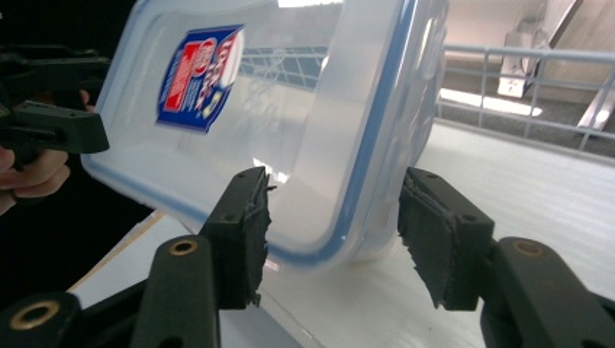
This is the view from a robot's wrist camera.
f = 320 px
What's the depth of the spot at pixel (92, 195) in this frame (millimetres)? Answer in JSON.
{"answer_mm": 1121}
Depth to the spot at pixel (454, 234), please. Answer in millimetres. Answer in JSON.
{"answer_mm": 69}
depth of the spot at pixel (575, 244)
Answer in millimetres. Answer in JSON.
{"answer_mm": 318}
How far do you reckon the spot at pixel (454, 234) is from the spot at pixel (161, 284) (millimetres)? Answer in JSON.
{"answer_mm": 59}
